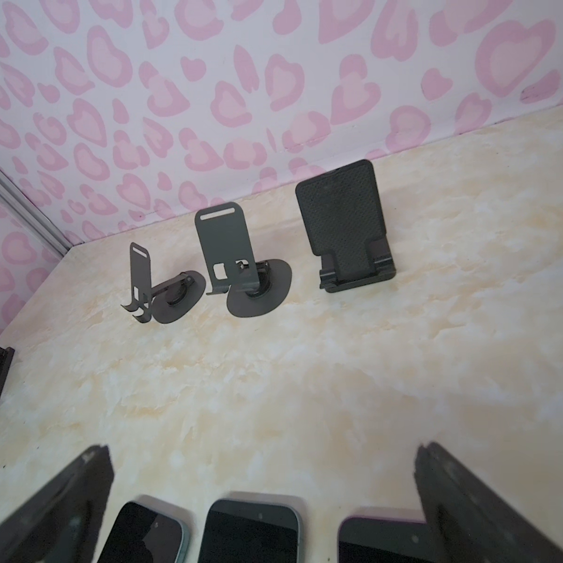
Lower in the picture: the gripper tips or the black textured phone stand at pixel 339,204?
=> the gripper tips
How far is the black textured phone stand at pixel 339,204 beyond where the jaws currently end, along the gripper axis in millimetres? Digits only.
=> 218
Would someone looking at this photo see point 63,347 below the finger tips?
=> no
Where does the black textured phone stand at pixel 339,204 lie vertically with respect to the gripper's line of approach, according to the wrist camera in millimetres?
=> 20 up
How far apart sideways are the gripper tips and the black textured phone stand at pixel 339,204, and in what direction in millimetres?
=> 74 right
